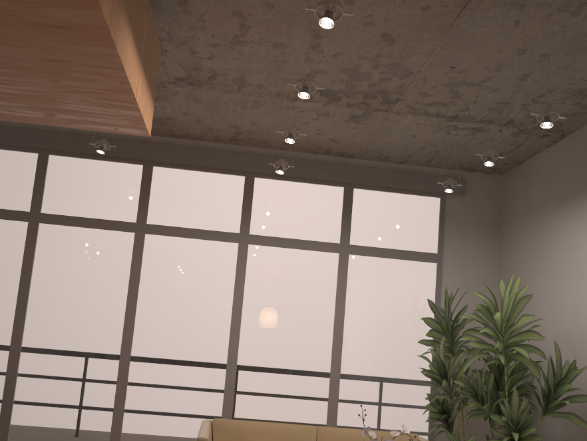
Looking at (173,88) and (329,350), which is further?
(329,350)

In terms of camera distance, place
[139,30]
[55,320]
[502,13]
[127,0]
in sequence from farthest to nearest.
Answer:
[55,320] → [502,13] → [139,30] → [127,0]

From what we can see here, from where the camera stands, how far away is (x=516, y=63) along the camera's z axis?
157 inches

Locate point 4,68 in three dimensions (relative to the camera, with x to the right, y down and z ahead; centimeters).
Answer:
(-138, -72, 284)

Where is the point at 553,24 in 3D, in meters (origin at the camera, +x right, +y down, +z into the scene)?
(1.51, -1.13, 3.53)

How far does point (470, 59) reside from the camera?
399 centimetres

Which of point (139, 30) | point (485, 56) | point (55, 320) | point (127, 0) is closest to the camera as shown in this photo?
point (127, 0)

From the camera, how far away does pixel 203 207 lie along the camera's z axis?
588 cm

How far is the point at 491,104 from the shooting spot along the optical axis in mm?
4645

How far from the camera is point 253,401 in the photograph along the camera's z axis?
5.55 metres

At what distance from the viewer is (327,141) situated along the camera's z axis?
18.8ft

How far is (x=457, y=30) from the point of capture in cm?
367

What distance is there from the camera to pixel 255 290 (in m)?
5.77

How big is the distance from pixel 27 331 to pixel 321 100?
346 cm

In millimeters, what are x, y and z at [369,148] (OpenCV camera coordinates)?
(737, -700, 5822)

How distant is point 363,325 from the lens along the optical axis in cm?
582

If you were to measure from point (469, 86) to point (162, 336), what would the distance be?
3500 millimetres

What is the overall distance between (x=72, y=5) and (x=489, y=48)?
2.62 metres

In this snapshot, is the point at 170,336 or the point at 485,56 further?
the point at 170,336

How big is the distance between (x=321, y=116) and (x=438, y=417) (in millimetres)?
2843

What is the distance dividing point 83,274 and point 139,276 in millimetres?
533

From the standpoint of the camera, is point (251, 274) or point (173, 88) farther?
point (251, 274)

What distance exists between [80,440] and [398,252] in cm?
358
